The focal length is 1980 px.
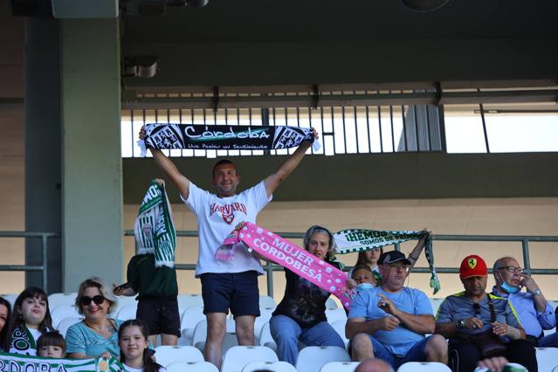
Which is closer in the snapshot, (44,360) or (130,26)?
(44,360)

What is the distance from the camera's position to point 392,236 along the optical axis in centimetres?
1452

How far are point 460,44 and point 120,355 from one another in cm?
1483

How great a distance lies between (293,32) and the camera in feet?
78.1

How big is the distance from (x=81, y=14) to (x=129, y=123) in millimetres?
12725

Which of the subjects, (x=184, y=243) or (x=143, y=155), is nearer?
(x=143, y=155)

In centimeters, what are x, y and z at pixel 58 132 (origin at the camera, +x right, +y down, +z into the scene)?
(-209, -51, 1884)

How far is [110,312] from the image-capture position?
36.4 ft

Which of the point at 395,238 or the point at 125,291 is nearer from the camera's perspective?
the point at 125,291

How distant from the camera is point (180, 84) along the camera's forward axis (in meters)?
24.0

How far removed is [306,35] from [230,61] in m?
1.00

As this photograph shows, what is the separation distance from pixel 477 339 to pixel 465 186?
1599 centimetres

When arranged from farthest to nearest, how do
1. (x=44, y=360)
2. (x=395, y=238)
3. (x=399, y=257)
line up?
(x=395, y=238) → (x=399, y=257) → (x=44, y=360)

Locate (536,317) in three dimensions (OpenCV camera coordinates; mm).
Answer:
(1691, 863, 13003)

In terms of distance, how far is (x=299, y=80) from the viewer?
79.2ft

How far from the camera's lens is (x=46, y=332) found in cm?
1055

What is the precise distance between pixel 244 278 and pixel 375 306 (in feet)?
2.86

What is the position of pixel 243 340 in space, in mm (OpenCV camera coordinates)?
(-217, 934, 11992)

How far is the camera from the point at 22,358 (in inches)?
376

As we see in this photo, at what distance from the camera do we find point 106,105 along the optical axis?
17.6m

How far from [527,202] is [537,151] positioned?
73 centimetres

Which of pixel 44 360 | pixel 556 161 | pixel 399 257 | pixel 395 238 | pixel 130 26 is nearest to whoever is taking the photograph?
pixel 44 360

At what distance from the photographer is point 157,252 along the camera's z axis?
40.8 feet
